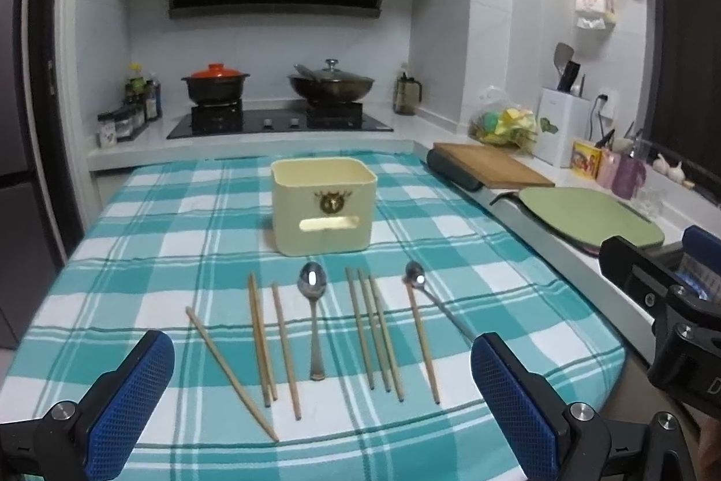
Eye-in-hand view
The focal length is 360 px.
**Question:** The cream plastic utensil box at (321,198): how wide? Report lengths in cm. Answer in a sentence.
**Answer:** I'd say 16 cm.

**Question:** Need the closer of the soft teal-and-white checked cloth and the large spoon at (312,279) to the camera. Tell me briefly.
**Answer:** The soft teal-and-white checked cloth, it seems.

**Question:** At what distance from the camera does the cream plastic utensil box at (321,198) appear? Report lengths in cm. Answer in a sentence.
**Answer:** It's about 54 cm away.

